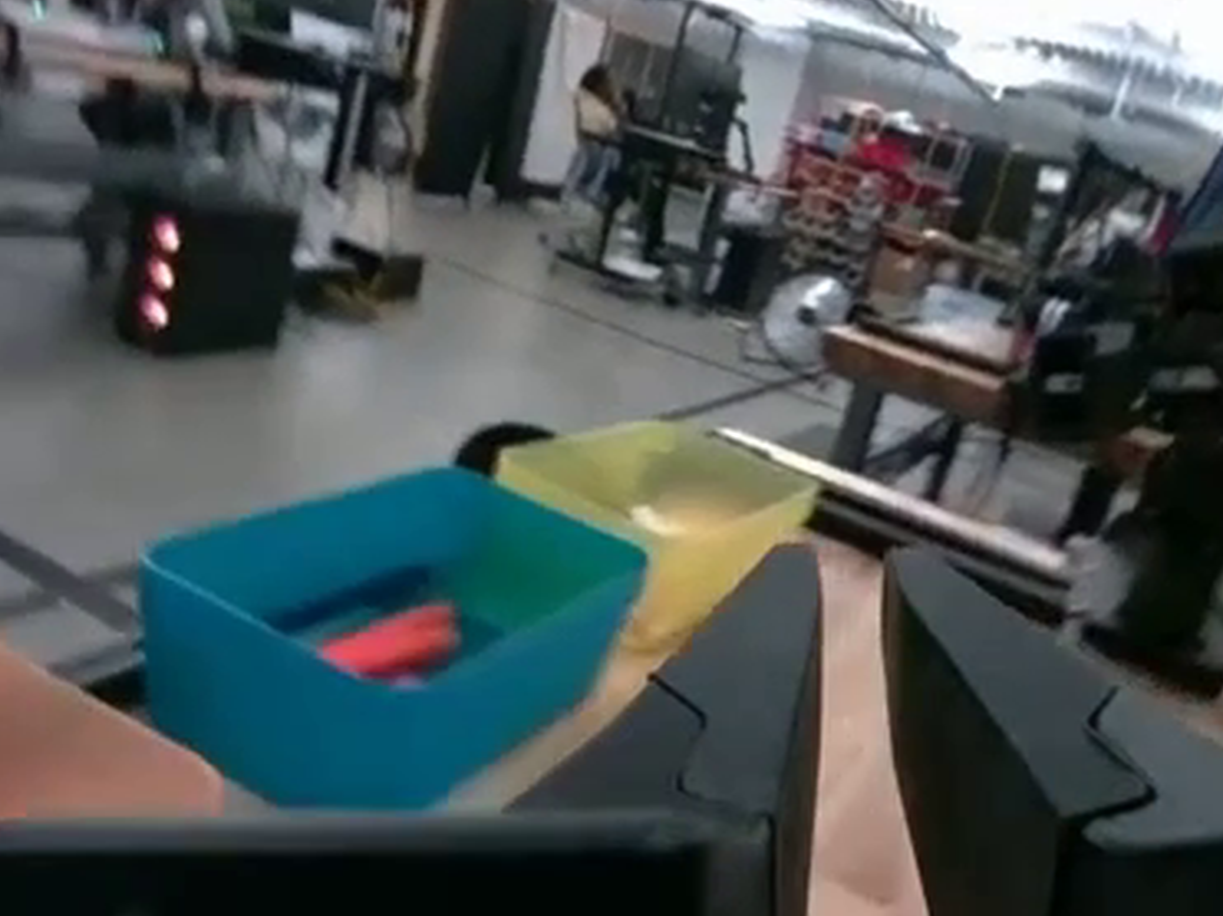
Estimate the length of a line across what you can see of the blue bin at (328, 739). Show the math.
Actual span ≈ 19.2 cm
Edge pixels: (150, 710), (641, 582)
Span in the image = √((641 − 150)² + (710 − 582)²) = 507 px
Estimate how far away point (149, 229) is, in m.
3.352
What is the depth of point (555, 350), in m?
4.507
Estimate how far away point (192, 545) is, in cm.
39.7
